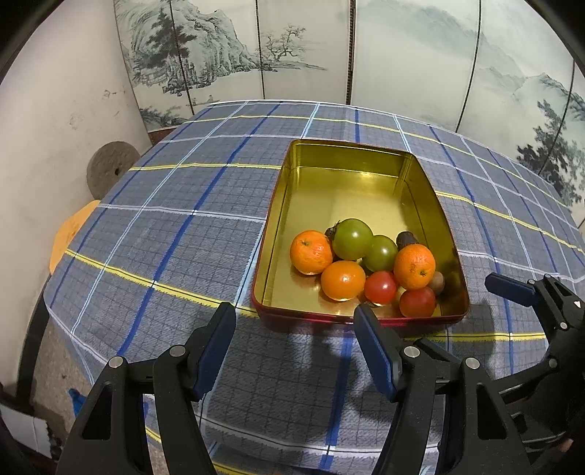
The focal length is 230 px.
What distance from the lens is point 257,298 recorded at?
6.29 inches

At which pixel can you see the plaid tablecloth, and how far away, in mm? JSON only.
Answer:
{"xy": [165, 234], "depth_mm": 252}

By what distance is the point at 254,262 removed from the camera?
0.734ft

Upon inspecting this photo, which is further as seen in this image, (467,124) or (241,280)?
(467,124)

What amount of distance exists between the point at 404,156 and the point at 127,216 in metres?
0.421

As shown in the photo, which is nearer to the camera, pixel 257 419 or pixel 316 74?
pixel 257 419

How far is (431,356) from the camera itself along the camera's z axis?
0.315 ft

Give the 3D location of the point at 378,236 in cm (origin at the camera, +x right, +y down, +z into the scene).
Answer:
(8.0, -1.0, 19.7)

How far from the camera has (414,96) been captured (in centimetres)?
64.7

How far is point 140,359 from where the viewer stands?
0.159 meters

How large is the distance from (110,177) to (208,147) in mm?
1273

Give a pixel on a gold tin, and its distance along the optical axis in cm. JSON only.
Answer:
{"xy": [351, 150], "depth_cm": 28.1}

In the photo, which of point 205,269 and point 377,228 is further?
point 377,228

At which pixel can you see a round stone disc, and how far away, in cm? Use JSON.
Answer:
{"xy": [110, 172], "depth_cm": 105.1}

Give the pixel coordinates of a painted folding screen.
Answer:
(402, 55)

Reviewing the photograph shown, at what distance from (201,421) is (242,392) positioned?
4.6 centimetres

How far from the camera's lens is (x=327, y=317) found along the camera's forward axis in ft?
0.466

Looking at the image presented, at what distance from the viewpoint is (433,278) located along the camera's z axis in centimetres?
17.8

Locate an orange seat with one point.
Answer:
(70, 234)

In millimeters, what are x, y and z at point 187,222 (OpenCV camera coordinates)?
(-134, -31, 261)

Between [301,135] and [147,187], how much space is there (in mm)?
296

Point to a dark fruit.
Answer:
[406, 239]

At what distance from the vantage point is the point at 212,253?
9.18 inches
